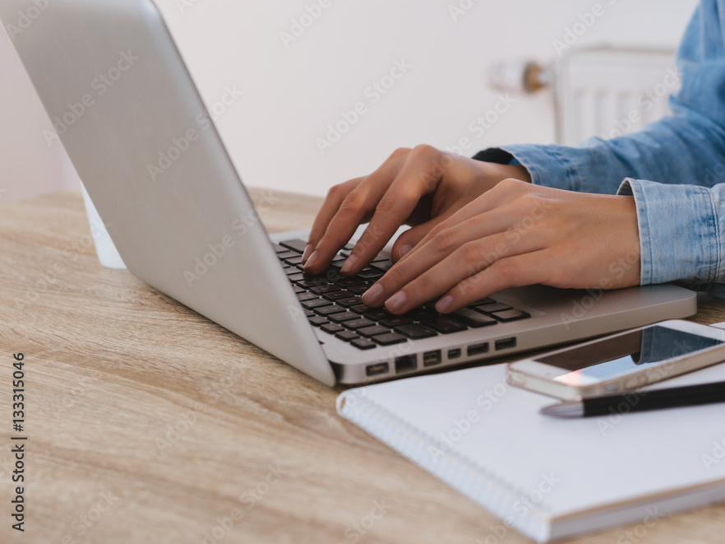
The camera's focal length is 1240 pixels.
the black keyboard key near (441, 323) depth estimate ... 0.646 m
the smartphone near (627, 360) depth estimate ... 0.582 m
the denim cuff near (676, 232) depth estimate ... 0.703 m
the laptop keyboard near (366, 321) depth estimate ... 0.651 m
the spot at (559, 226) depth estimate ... 0.691 m
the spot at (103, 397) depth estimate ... 0.612 m
